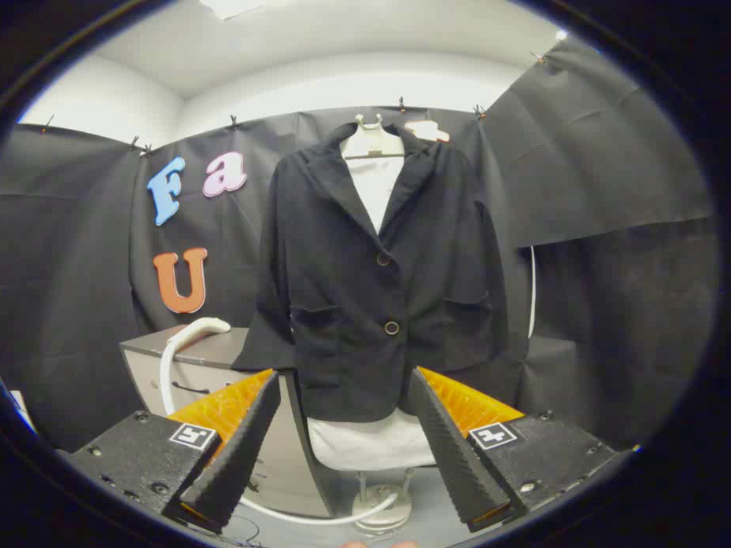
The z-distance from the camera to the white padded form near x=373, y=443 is 35 centimeters.
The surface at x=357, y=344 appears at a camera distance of 38 centimeters.
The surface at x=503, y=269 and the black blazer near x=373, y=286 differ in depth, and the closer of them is the black blazer near x=373, y=286.
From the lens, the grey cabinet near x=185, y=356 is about 39 centimeters away.
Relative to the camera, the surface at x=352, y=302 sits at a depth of 39 centimeters.
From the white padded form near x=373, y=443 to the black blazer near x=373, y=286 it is 32 centimeters.
